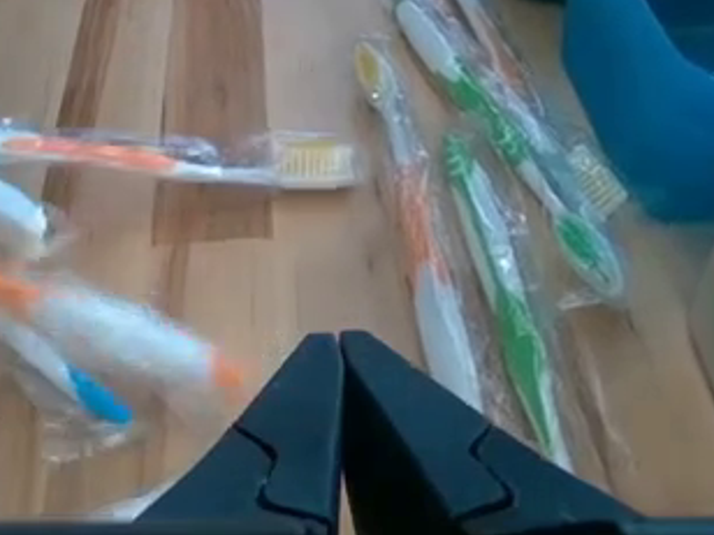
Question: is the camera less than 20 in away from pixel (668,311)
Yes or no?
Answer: yes

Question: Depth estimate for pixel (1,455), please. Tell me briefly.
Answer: I'd estimate 8.1 in.

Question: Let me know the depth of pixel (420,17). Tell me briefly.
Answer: Roughly 13.2 in from the viewpoint.

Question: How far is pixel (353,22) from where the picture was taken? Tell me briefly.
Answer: That's 13.6 in.

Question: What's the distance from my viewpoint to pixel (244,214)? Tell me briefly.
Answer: It's 10.5 in away.

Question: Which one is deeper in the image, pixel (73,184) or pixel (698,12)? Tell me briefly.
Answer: My answer is pixel (698,12).

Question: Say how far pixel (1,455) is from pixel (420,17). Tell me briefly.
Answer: approx 9.7 in

